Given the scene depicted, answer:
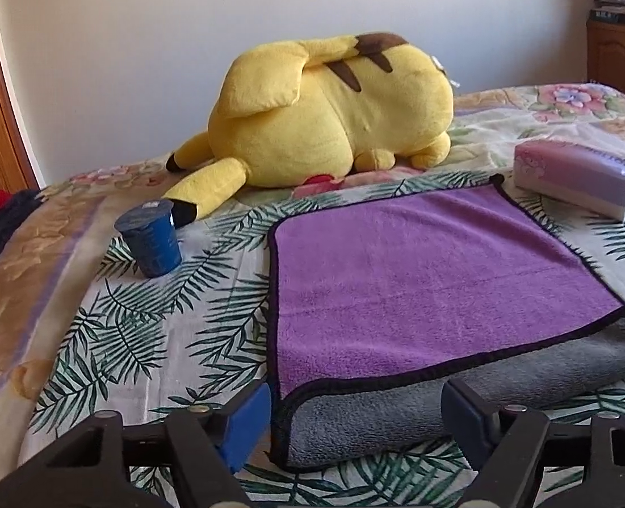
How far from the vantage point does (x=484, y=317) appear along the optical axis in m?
0.291

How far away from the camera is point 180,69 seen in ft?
4.720

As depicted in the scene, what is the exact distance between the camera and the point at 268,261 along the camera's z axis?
1.373ft

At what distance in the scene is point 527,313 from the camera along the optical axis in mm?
285

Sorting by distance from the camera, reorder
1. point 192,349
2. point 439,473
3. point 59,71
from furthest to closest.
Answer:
point 59,71
point 192,349
point 439,473

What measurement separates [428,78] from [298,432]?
54.0 cm

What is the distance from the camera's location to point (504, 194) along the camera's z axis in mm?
455

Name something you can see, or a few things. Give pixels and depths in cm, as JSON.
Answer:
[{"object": "leaf-print bedspread", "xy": [127, 329], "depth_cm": 36.0}, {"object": "tissue pack", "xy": [578, 175], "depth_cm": 40.2}, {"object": "towel", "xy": [411, 272], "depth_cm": 35.4}, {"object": "yellow plush toy", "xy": [331, 119], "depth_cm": 58.5}, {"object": "blue cup", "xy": [151, 238], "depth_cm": 40.6}]

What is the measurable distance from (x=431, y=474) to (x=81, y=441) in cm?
18.3

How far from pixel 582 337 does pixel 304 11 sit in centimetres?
148.8

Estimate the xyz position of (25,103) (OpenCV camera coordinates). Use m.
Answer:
(-1.214, -0.649, 1.392)

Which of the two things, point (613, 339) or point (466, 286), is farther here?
point (466, 286)

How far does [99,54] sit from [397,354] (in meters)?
1.640

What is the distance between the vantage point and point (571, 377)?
21.2 cm

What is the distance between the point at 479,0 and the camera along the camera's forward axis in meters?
1.355

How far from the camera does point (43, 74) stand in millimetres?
1348

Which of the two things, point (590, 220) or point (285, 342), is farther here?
point (590, 220)

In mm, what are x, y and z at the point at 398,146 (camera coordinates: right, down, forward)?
(126, -163, 617)
